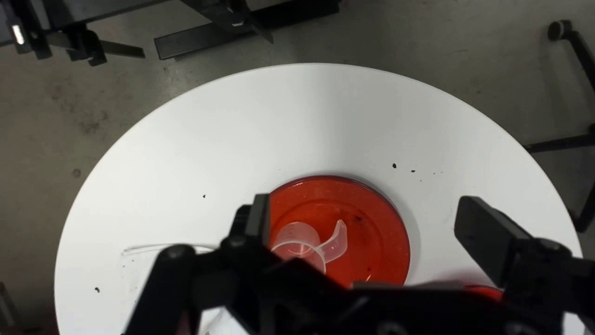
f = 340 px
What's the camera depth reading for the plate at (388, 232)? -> The plate at (388, 232) sits about 513 mm away.
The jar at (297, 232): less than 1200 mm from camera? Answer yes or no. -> Yes
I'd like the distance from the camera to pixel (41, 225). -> Pixel (41, 225) sits about 1443 mm away.
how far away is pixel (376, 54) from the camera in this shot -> Around 1239 mm.
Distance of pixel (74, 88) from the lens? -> It's 1287 mm away.
